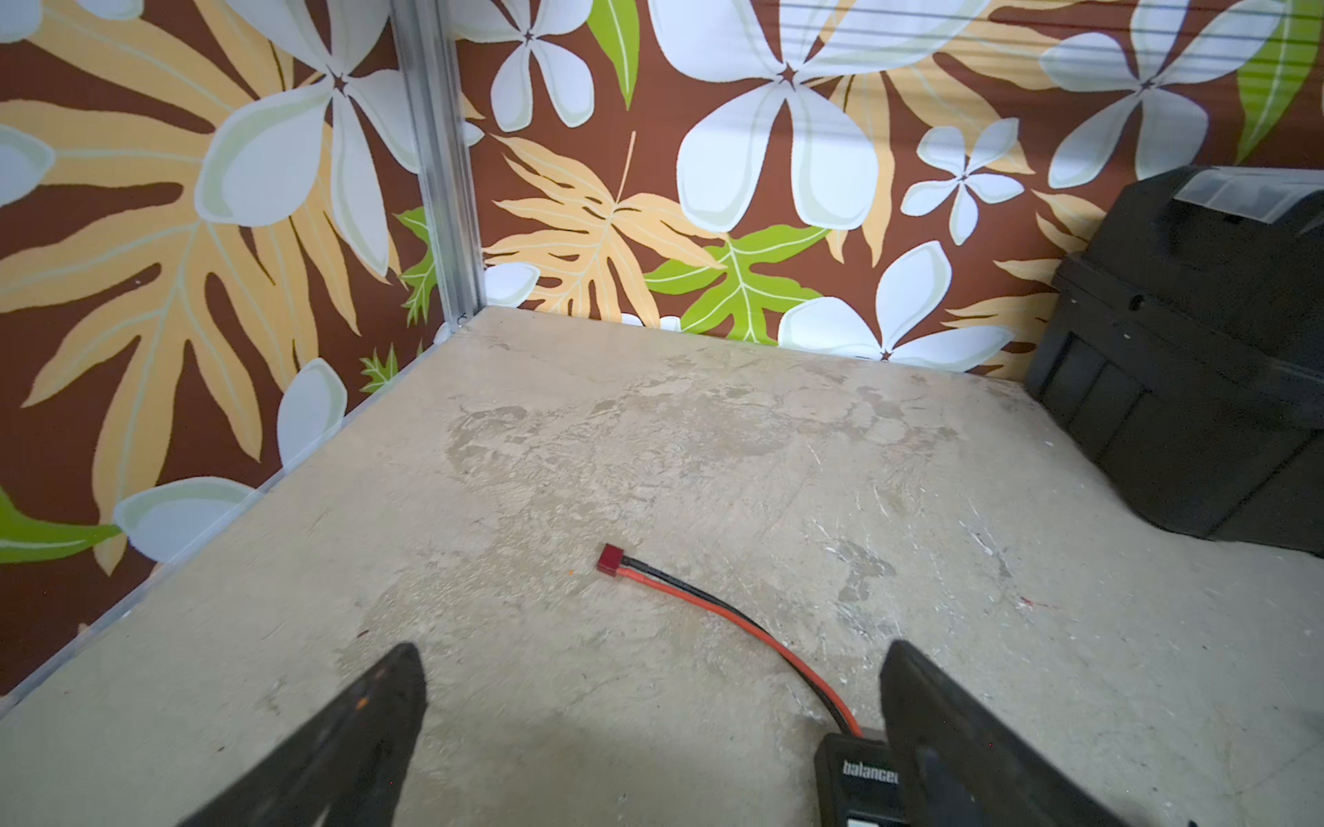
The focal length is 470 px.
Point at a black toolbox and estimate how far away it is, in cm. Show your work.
Pixel: (1169, 386)
Edges: (1175, 171), (1175, 531)
Span in the image = 531 − 171 = 360 px
Actual span ≈ 22.8 cm
Depth = focal length × actual span ÷ span in the image = 470 × 22.8 ÷ 360 = 29.8 cm
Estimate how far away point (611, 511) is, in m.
0.285
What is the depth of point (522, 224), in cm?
50.4
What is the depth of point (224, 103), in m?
0.278
